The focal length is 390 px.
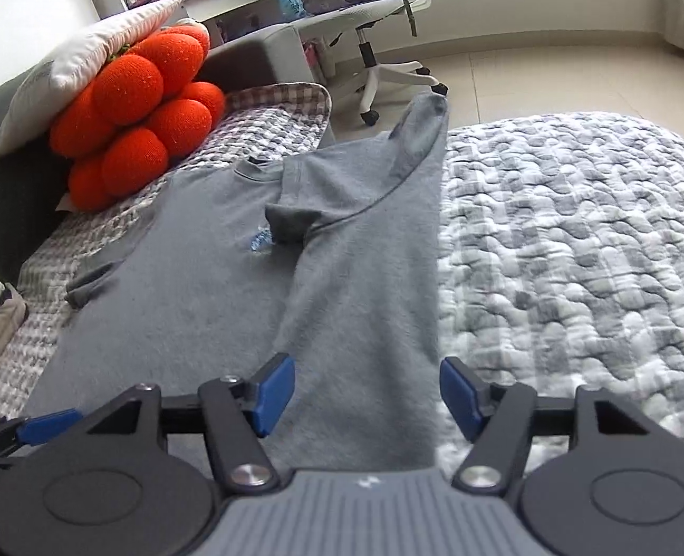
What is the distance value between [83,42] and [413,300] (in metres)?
0.70

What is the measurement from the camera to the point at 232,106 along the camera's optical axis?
2.537 ft

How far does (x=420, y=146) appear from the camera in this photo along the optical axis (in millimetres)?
324

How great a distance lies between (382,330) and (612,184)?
0.685ft

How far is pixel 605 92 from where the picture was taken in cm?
117.3

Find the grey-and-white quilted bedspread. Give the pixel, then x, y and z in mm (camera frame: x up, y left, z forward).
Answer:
[600,261], at (9, -153, 196)

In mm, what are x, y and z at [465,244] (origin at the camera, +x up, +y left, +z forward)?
(22, -80, 246)

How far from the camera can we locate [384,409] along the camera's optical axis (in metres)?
0.18

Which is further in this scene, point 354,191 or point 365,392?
point 354,191

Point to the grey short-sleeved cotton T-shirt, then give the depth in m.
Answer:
(216,298), 0.293 m

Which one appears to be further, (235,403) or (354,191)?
(354,191)

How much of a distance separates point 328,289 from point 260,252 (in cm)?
9.3

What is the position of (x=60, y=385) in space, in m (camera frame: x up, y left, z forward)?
(-0.100, 0.262, 0.284)

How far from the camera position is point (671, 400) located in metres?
0.13

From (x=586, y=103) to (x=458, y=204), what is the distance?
133.5 centimetres

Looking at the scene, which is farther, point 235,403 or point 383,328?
point 383,328

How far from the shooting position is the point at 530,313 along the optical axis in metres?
0.19

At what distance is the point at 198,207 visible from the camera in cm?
40.2

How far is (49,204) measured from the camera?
685 mm
